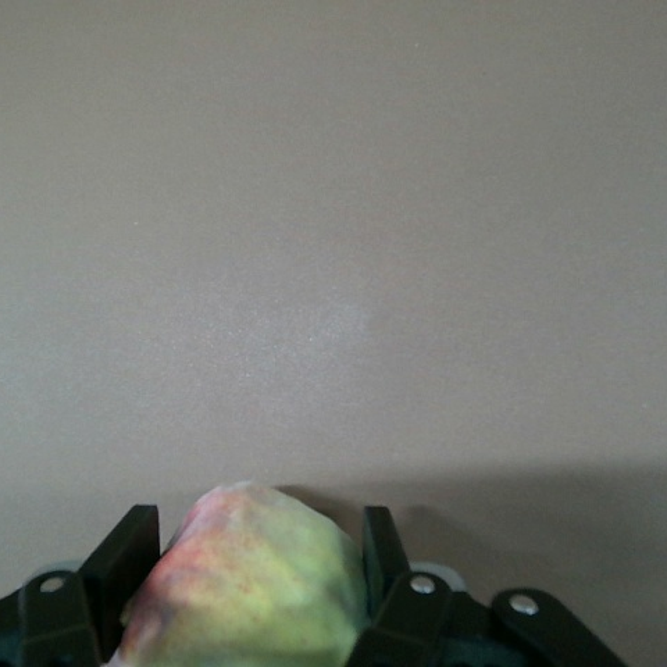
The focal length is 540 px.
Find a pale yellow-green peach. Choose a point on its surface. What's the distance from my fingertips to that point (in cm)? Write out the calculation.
Where the fingertips would meet: pixel (262, 531), depth ≈ 16.4 cm
Pale yellow-green peach: pixel (256, 584), depth ≈ 12.0 cm
Ahead = object depth - fingertip depth = 12.0 - 16.4 = -4.4 cm
Right of the fingertips ≈ 0.1 cm
Down from the fingertips ≈ -0.4 cm
Distance = sqrt(ahead^2 + right^2 + down^2) = sqrt((-4.4)^2 + 0.1^2 + (-0.4)^2) = 4.4 cm
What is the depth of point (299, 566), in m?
0.125
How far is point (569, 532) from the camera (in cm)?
16.2
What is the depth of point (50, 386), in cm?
20.9
